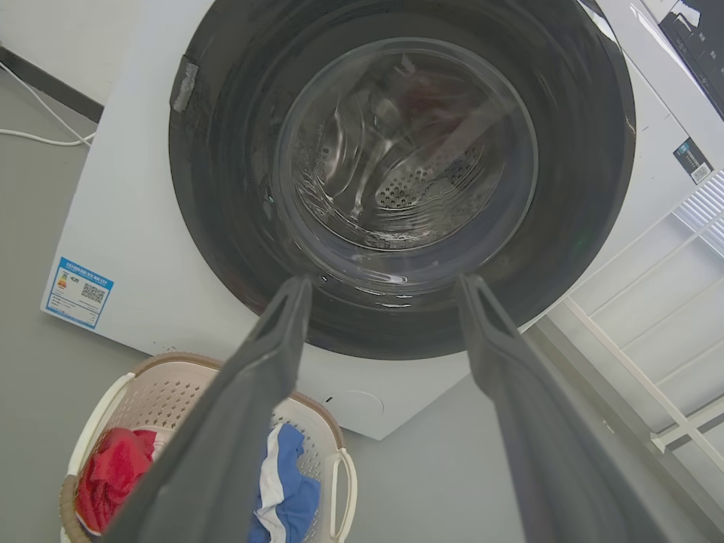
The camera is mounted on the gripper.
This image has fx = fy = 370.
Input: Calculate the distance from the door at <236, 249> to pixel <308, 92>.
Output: 201 millimetres
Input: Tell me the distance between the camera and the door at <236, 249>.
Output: 463 millimetres
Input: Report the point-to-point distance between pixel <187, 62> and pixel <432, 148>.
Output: 269 millimetres
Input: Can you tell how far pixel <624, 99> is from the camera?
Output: 332 millimetres
